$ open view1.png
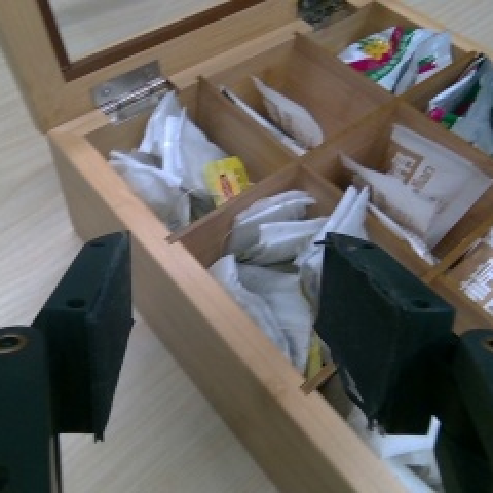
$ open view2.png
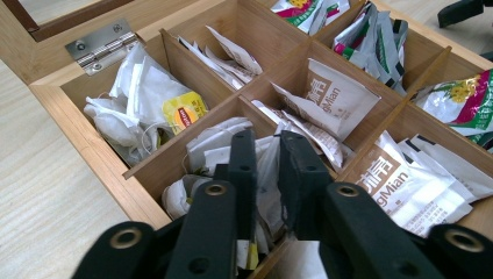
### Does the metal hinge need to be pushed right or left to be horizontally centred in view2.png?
right

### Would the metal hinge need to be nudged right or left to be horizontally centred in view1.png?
right

